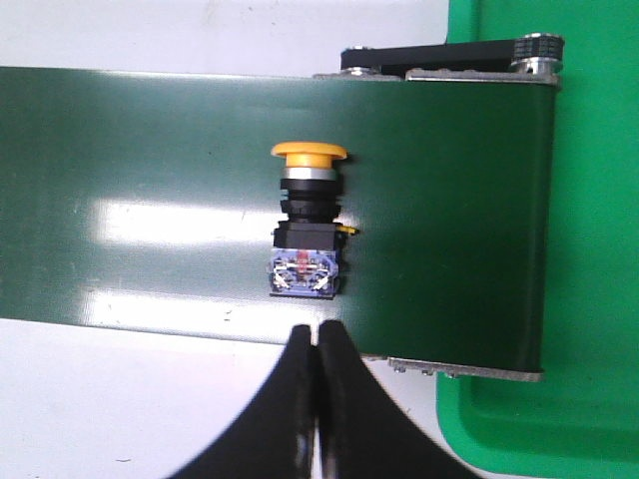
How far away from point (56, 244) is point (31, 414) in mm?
155

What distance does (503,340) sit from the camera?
254 mm

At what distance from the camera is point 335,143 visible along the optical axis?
26.8 centimetres

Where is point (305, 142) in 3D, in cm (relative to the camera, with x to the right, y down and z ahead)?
(-0.6, -4.7, 27.0)

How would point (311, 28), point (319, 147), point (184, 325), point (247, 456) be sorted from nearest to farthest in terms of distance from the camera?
point (247, 456) < point (319, 147) < point (184, 325) < point (311, 28)

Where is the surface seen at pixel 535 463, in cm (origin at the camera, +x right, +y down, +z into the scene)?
(12.6, 13.5, 28.4)

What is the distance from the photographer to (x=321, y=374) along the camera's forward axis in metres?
0.092

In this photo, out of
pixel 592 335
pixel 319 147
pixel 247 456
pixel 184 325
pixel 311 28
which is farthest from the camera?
pixel 311 28

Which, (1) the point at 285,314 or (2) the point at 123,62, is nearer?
(1) the point at 285,314

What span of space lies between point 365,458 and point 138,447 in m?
0.336

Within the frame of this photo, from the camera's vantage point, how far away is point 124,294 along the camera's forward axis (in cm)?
28.0

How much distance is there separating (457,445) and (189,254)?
19.2cm

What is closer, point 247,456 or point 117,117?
point 247,456

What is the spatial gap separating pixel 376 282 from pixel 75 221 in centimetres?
17.5

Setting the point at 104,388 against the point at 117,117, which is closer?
the point at 117,117

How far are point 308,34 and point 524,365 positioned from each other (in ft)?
0.814

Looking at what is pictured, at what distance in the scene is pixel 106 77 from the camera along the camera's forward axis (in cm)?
28.4

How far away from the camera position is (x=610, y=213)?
0.316 m

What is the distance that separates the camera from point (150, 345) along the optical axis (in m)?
0.349

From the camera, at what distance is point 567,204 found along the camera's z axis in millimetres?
319

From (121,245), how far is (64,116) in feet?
0.270

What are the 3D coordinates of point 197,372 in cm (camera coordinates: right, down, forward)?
(-8.3, 10.1, 34.5)

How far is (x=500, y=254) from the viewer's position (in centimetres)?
25.6
